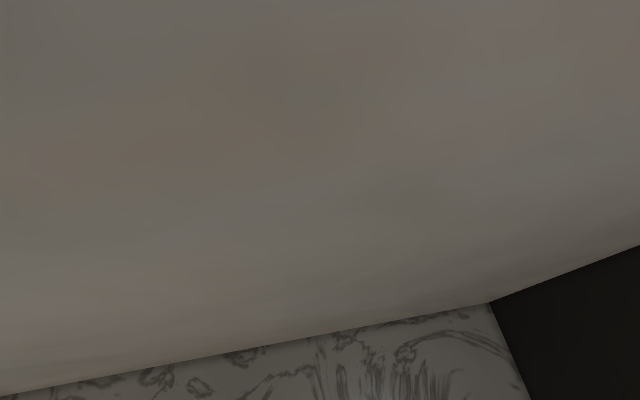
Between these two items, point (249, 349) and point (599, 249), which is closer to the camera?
point (599, 249)

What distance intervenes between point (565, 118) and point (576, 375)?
1.187 m

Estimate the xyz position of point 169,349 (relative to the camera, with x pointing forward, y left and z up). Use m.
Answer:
(0.860, 0.425, -0.422)

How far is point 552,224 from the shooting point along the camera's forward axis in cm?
46.3

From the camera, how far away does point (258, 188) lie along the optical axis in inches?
9.09

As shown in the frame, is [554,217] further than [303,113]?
Yes

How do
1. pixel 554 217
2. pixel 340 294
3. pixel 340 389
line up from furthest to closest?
1. pixel 340 389
2. pixel 340 294
3. pixel 554 217

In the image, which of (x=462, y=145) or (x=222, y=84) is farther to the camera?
(x=462, y=145)

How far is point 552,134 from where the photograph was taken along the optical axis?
240mm

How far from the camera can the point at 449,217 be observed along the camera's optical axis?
1.174 ft

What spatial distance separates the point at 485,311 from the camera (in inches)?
53.46

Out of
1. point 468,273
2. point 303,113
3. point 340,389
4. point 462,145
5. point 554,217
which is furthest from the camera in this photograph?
point 340,389

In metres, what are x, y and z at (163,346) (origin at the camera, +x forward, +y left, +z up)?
(0.795, 0.409, -0.383)

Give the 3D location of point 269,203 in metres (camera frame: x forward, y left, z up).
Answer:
(0.254, 0.042, -0.003)

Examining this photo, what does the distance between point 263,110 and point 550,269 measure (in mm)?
998

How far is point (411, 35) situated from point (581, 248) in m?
0.773

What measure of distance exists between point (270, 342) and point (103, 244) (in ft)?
3.445

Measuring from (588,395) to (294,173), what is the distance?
1.298 meters

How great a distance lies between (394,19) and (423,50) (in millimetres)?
25

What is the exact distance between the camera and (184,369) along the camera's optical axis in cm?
117.8

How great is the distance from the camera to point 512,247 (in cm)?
54.5

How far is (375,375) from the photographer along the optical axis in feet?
3.962

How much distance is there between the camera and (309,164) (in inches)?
8.51
